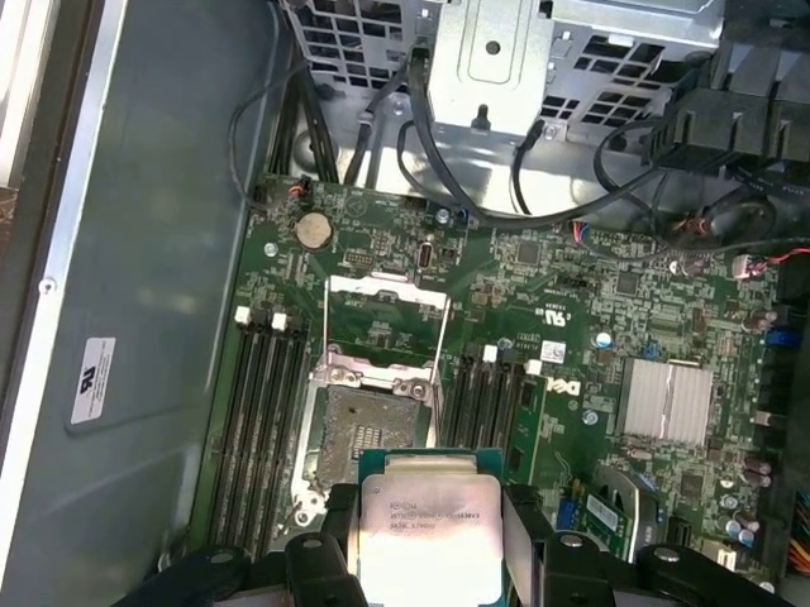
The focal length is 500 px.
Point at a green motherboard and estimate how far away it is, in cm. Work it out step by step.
Position in the image: (538, 340)
Opposite edges: (221, 357), (750, 441)
Apparent span = sqrt((750 - 221)^2 + (441 - 357)^2) = 536 px
True span ≈ 30.0 cm
Distance from the camera = focal length * true span / apparent span = 500 * 30.0 / 536 = 28.0 cm
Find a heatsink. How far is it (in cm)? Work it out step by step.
Position in the image: (665, 405)
Opposite edges: (621, 395), (709, 408)
Apparent span = sqrt((709 - 621)^2 + (408 - 395)^2) = 89 px
True span ≈ 4.6 cm
Distance from the camera = focal length * true span / apparent span = 500 * 4.6 / 89 = 25.8 cm
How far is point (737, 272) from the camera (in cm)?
28.0
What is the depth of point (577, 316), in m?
0.28
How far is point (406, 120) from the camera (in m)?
0.31
